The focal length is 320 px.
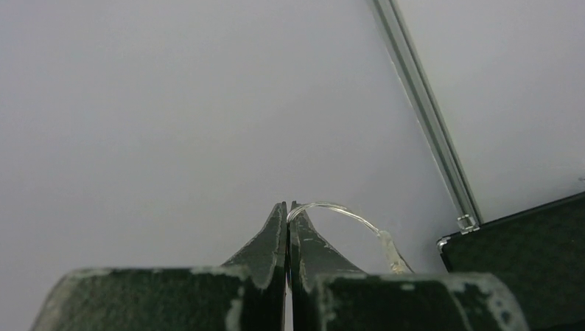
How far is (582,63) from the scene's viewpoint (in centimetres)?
41.2

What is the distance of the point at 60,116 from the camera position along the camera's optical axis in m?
0.28

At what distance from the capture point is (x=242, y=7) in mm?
382

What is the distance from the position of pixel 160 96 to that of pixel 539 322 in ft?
2.17

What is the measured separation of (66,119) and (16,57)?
0.194 feet

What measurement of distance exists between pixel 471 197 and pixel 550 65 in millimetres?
300

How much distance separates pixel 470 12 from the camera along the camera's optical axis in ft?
1.49

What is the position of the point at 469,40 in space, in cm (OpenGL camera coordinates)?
(26.6, 18.8, -47.7)

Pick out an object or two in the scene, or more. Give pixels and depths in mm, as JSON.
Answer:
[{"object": "wall", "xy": [160, 103], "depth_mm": 324}]

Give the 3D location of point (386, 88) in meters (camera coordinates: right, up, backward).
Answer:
(0.157, 0.128, -0.534)

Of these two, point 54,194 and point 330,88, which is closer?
point 54,194

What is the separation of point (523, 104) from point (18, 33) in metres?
0.62

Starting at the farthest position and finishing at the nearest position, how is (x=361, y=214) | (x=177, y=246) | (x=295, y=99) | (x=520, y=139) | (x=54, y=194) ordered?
(x=520, y=139), (x=361, y=214), (x=295, y=99), (x=177, y=246), (x=54, y=194)

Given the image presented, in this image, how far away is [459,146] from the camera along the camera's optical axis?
0.60m

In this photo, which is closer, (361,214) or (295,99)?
(295,99)

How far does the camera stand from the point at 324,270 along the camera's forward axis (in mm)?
76

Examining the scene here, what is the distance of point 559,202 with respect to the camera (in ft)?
1.56

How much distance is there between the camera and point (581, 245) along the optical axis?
1.565ft
